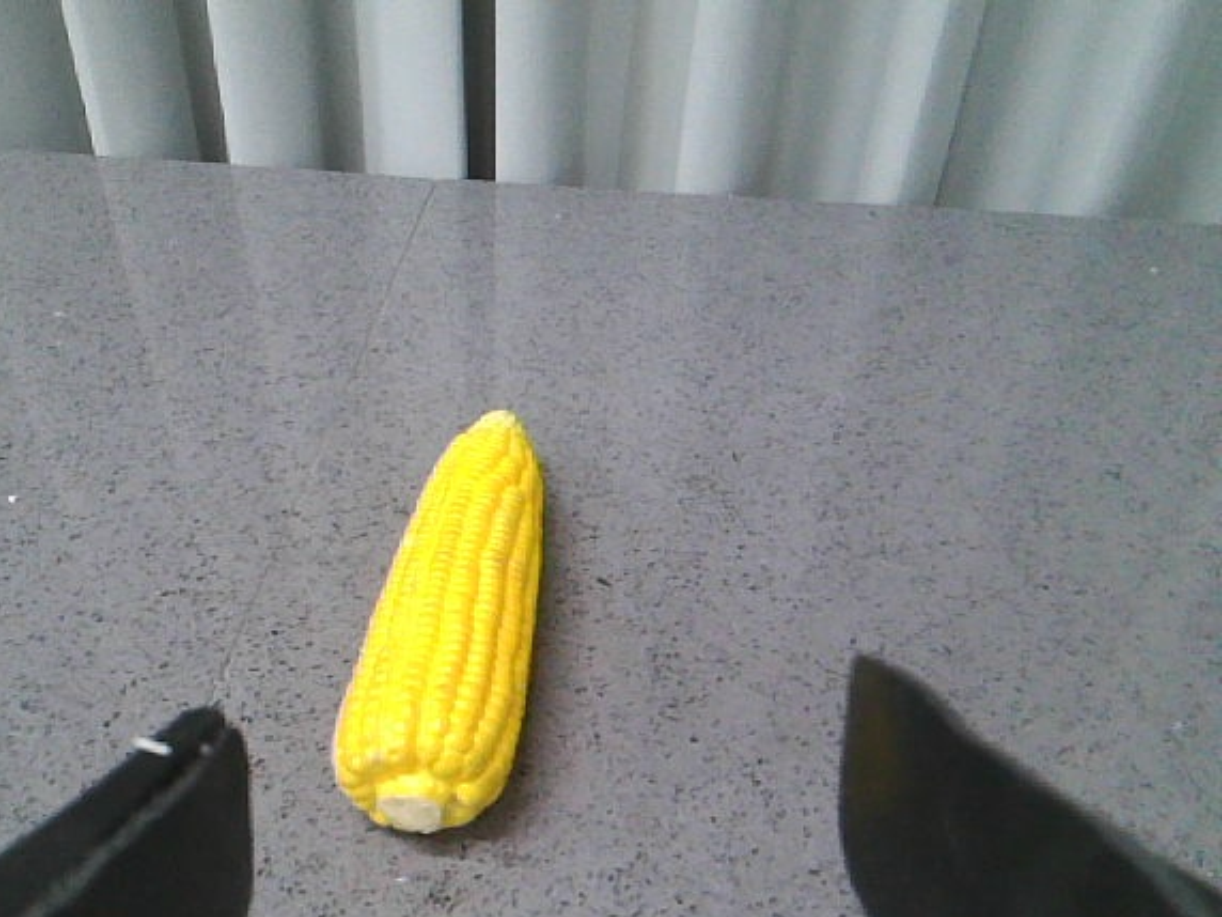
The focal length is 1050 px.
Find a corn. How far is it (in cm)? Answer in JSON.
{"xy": [432, 715], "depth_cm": 27.9}
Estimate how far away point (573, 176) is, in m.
0.692
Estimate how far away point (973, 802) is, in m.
0.088
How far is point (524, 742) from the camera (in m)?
0.327
